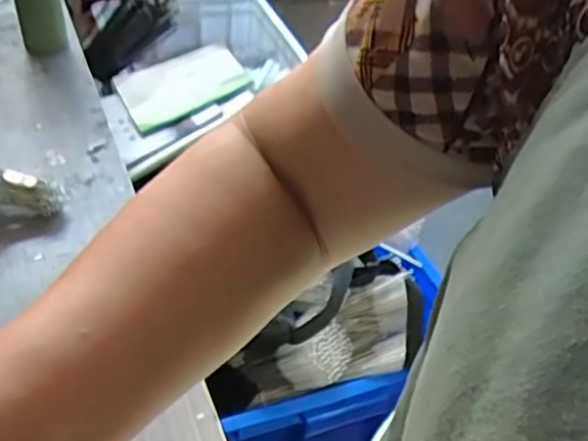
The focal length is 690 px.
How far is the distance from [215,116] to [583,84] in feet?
3.070

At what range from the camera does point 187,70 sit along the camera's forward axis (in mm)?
1142

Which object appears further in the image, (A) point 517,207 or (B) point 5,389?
(B) point 5,389

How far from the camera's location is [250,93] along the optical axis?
3.679 ft

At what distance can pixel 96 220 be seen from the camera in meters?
0.781

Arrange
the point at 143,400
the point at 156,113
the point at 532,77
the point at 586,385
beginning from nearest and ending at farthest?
1. the point at 586,385
2. the point at 532,77
3. the point at 143,400
4. the point at 156,113

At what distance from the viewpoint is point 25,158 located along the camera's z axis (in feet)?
2.739

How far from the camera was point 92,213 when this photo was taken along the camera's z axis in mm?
782

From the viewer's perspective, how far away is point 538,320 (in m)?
0.167

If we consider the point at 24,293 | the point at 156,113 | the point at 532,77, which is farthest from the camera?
the point at 156,113

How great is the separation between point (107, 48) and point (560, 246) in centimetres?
119.6

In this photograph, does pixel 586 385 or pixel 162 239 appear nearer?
pixel 586 385

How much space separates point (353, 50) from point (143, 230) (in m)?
0.114

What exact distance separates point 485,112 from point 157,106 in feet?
3.012

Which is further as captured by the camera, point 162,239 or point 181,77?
point 181,77

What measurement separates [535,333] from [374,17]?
0.147 metres

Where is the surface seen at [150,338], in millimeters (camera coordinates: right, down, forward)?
(-57, 47, 271)

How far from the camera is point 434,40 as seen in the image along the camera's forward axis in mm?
248

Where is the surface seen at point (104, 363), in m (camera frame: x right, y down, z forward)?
(-0.071, 0.054, 0.256)

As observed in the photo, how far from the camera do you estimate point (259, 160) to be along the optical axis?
321 millimetres

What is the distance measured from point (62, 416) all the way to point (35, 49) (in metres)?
0.903

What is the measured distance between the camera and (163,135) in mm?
1079

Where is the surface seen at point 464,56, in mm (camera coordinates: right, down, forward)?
(60, -58, 246)
